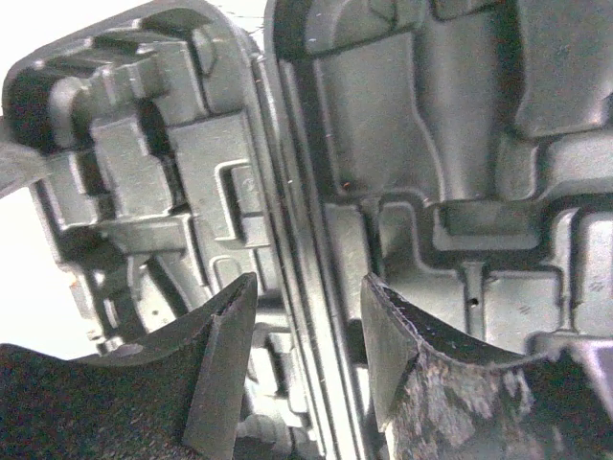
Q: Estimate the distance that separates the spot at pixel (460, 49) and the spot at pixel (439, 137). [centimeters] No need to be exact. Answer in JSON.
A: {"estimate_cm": 3}
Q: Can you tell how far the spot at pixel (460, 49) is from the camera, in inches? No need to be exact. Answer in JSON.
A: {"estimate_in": 4}
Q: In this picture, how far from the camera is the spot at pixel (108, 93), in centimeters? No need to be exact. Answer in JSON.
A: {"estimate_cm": 17}
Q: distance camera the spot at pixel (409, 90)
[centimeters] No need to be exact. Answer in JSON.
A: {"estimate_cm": 12}
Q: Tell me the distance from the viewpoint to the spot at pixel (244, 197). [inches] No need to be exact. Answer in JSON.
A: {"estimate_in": 6}
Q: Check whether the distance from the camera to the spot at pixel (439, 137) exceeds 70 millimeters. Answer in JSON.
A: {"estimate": true}
